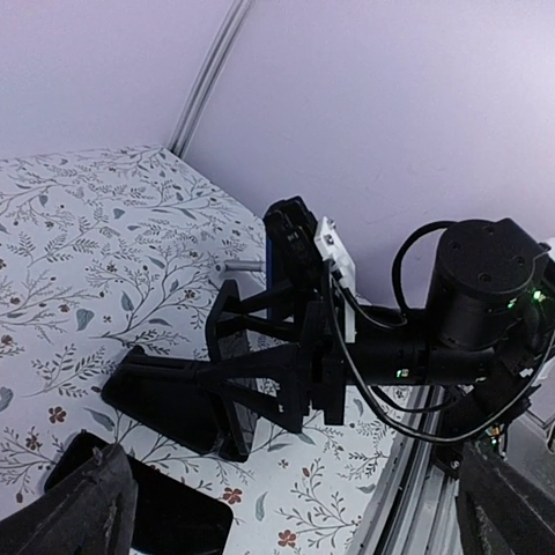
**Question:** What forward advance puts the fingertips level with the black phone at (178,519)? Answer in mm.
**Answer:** 89 mm or so.

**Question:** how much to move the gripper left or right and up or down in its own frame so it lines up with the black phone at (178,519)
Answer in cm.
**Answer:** The gripper should go 9.2 cm to the left and 20.2 cm down.

